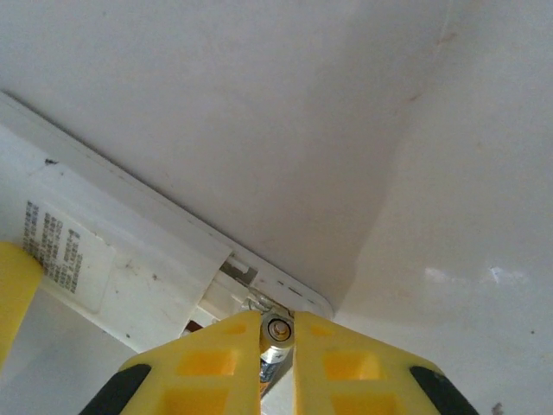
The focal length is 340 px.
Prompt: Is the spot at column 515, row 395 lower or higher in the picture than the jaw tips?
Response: The spot at column 515, row 395 is lower in the picture.

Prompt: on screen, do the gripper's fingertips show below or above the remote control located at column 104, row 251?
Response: The gripper's fingertips appear below the remote control located at column 104, row 251 in the picture.

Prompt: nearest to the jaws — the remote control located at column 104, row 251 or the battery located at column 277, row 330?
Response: The battery is nearer.

